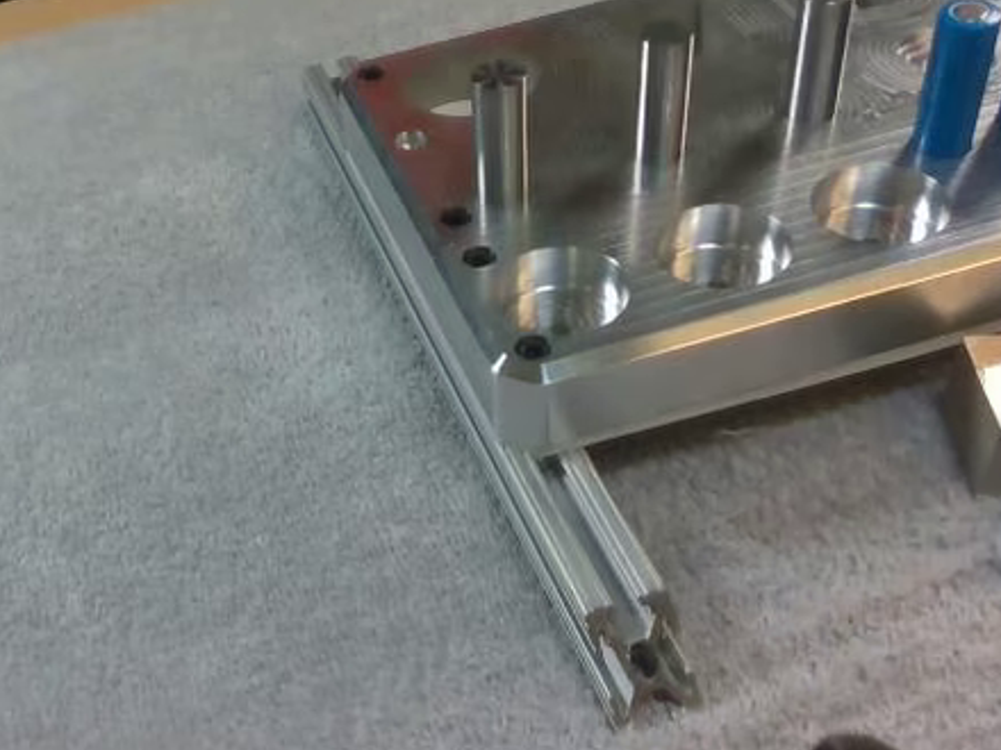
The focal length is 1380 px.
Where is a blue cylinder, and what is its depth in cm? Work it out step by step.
Position in the image: (965, 35)
Edges: (926, 71), (986, 84)
Span in the image = sqrt((986 - 926)**2 + (84 - 71)**2) = 61 px
True span ~ 1.8 cm
Distance from the camera = focal length * true span / span in the image = 1380 * 1.8 / 61 = 40.7 cm
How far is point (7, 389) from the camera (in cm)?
49.9
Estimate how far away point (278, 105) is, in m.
0.615
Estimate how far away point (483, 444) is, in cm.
43.5
